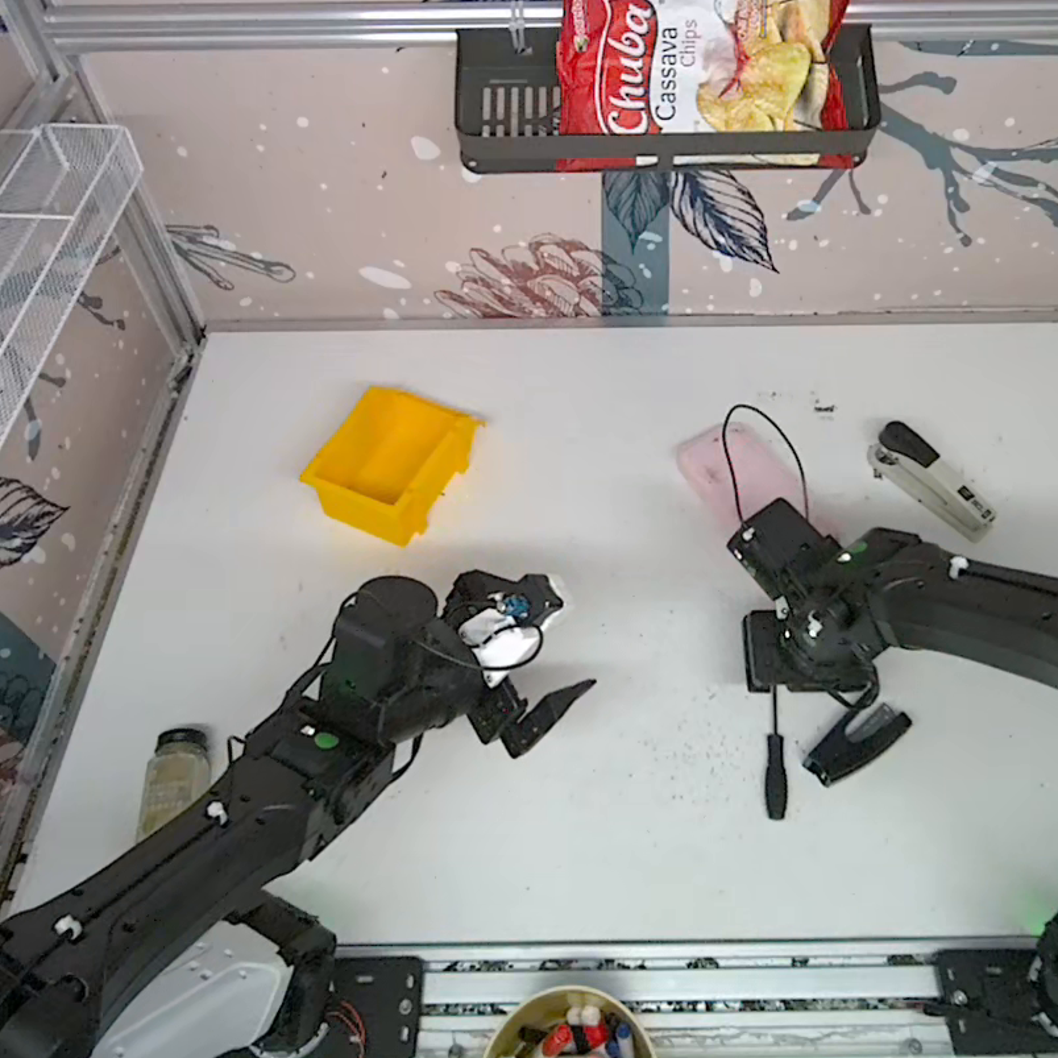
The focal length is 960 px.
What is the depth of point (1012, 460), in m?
1.090
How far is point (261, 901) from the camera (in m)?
0.682
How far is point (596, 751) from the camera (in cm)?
89.2
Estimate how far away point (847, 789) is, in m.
0.853
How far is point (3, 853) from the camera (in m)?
0.877
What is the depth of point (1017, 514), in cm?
103.5
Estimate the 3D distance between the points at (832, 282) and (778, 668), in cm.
58.0
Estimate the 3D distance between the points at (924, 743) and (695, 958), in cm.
28.6
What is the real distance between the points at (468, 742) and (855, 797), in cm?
36.0
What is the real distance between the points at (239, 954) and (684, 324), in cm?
86.7
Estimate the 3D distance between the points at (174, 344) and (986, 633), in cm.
106.6
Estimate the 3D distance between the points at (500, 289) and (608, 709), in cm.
56.9
